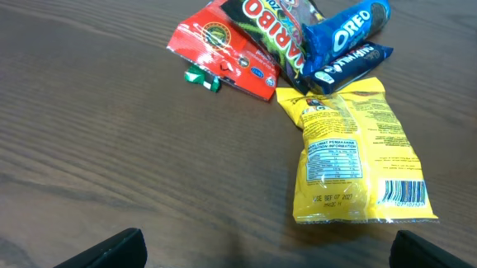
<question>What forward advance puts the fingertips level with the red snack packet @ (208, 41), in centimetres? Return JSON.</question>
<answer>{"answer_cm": 21.2}</answer>
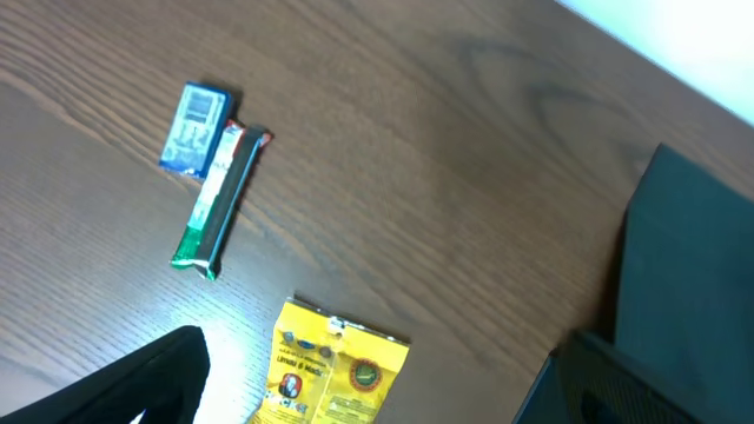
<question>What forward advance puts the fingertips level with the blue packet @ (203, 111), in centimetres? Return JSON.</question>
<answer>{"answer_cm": 25.6}</answer>
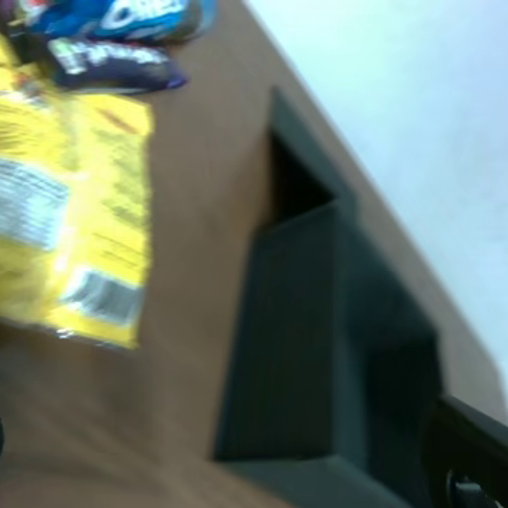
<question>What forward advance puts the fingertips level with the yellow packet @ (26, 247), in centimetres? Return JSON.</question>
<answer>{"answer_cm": 9.2}</answer>
